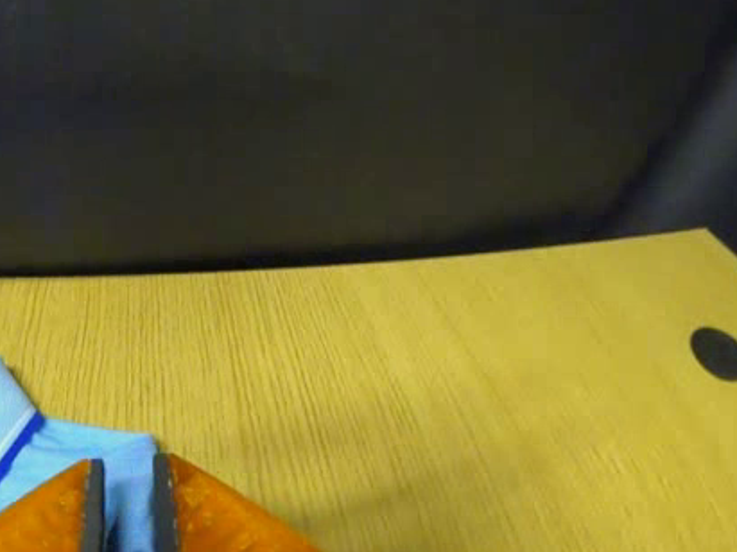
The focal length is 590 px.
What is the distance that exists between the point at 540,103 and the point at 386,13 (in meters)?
0.129

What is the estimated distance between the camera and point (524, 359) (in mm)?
296

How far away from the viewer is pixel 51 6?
18.5cm

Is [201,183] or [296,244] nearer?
[201,183]

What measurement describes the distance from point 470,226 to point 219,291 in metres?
0.172

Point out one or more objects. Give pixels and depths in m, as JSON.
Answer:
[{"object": "table", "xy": [418, 396], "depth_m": 0.262}]

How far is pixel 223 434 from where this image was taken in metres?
0.222

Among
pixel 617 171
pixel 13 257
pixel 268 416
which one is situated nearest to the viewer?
pixel 268 416

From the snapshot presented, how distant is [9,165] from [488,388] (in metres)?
0.262

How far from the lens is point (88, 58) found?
20.8 centimetres

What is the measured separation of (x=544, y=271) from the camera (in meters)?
0.368

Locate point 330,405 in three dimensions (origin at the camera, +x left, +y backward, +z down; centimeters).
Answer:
(1.3, -24.8, 6.4)

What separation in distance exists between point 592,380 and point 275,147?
0.219 m

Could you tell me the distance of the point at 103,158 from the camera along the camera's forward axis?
0.797ft

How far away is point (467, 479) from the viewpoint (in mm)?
229

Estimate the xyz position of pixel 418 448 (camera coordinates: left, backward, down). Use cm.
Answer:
(-2.7, -23.8, 8.2)

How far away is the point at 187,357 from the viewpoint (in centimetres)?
25.1

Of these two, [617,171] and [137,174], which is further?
[617,171]
